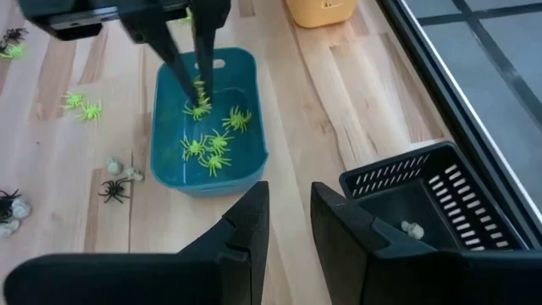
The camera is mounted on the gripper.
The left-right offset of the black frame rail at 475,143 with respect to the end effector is 0.203 m right.
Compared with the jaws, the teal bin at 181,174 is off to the left.
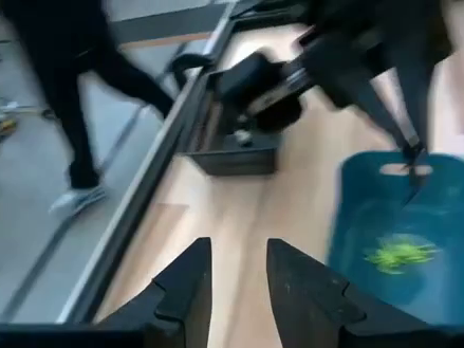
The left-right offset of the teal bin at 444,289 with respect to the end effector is 0.166 m right.
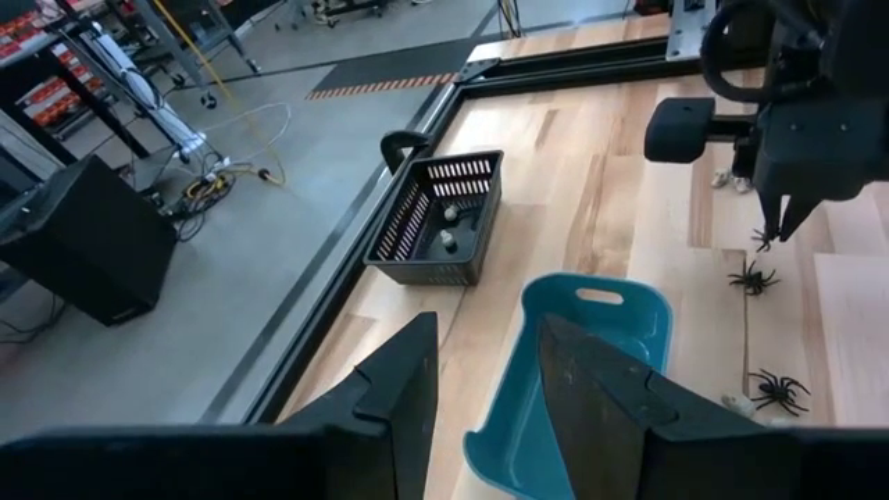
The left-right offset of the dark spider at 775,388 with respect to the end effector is 0.200 m right.
